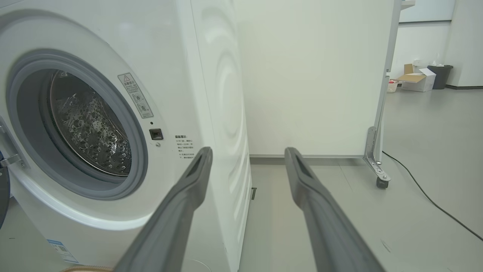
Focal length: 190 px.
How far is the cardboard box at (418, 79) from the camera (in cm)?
288.0
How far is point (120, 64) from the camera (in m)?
0.30
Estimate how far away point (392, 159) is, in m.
1.03
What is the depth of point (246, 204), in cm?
74.7
